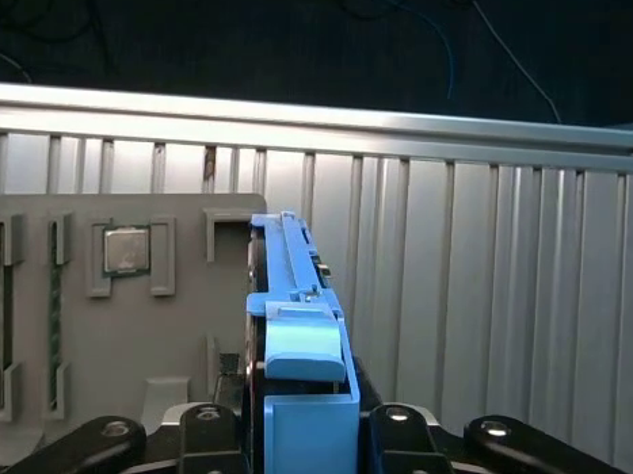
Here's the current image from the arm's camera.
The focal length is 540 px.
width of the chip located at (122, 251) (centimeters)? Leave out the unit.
3.4

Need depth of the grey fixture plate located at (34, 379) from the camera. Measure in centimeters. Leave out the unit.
39.5

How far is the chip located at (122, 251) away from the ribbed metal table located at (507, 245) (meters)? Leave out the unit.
0.318

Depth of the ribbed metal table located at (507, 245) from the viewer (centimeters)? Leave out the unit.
45.4

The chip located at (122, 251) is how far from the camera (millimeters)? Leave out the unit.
401

